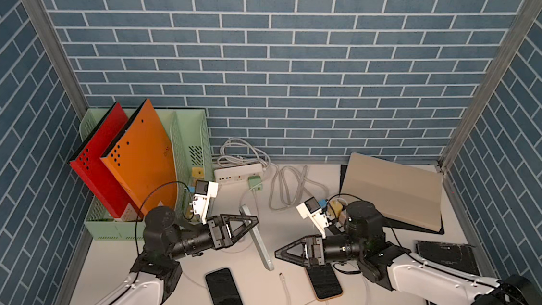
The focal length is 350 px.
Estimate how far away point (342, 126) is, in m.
1.148
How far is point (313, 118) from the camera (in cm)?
113.0
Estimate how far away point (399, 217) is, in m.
1.087
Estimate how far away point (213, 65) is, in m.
0.991
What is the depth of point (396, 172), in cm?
123.7
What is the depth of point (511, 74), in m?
0.957
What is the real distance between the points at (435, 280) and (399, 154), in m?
0.779
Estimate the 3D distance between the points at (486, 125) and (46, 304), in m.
1.337
